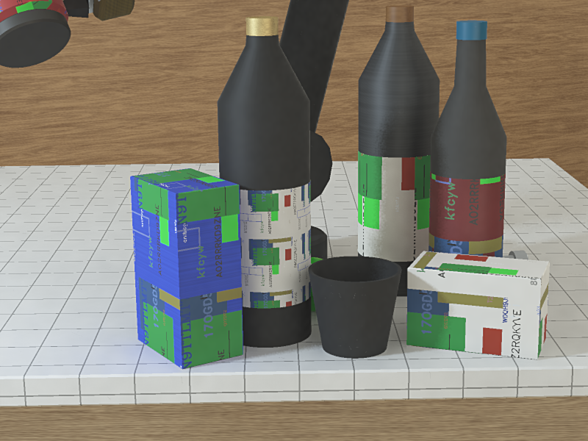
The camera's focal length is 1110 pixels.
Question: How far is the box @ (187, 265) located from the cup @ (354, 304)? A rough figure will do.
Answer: 6 inches

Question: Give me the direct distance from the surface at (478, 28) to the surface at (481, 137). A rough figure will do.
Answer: 4 inches

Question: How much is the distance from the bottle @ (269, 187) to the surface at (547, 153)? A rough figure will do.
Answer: 147 inches

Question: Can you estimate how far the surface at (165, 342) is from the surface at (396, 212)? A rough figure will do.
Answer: 12 inches

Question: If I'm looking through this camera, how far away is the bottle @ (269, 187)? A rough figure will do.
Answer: 41 inches

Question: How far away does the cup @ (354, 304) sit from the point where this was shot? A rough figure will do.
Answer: 40 inches

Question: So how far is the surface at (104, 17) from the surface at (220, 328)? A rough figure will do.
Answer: 14 inches

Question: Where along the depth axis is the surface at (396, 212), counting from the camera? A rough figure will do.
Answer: 47 inches

